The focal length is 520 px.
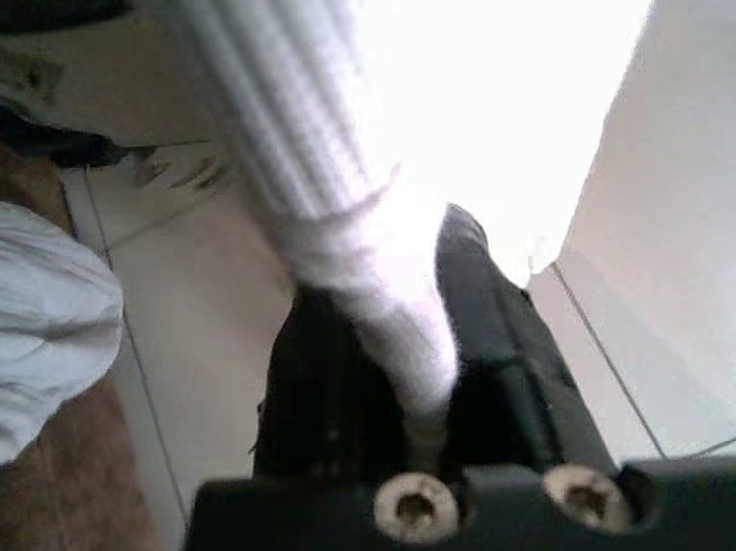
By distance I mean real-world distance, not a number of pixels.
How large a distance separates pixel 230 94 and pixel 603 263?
0.590m

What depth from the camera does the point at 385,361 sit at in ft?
0.214

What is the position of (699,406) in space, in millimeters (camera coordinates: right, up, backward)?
(344, -137, -540)

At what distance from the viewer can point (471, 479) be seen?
6.1 centimetres

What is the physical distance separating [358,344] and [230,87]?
1.47 inches

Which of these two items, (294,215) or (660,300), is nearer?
(294,215)

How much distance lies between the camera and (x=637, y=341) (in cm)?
56.7

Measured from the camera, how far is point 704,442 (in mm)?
536

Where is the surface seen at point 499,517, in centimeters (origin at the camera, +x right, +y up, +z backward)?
(1.4, -2.7, -5.7)

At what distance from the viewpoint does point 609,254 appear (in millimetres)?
584

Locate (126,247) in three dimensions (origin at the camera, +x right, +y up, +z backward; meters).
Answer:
(-0.386, 0.044, -0.816)

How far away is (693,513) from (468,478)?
23mm

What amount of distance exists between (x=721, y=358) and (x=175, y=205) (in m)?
0.756

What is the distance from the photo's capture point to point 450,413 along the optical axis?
65 millimetres

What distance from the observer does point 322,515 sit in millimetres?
58

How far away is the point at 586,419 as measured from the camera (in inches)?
2.55

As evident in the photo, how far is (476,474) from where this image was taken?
6.3cm

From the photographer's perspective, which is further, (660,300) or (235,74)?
(660,300)

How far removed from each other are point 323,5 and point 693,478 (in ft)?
0.230

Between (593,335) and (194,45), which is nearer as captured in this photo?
(194,45)

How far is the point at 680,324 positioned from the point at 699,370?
50 millimetres
